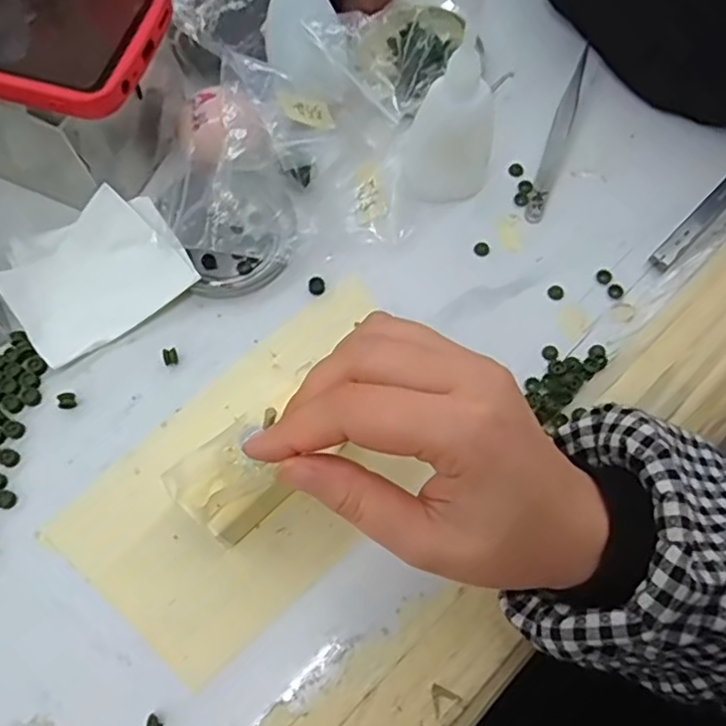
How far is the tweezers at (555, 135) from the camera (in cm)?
36.1
